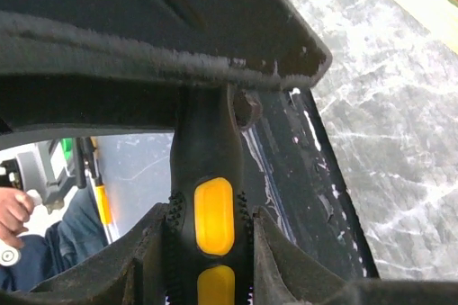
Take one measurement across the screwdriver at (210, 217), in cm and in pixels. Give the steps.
Actual size ≈ 2.5 cm
Edges: (166, 219), (249, 217)
Size in the image = √((249 − 166)² + (219 − 217)²) = 83 px
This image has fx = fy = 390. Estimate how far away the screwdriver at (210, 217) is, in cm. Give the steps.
Depth = focal length × actual size / size in the image = 390 × 2.5 / 83 = 11.7 cm
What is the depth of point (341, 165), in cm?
27.4
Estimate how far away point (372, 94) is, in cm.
24.5
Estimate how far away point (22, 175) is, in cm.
86.0
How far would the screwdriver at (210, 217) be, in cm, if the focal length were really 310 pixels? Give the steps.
Depth = focal length × actual size / size in the image = 310 × 2.5 / 83 = 9.3 cm
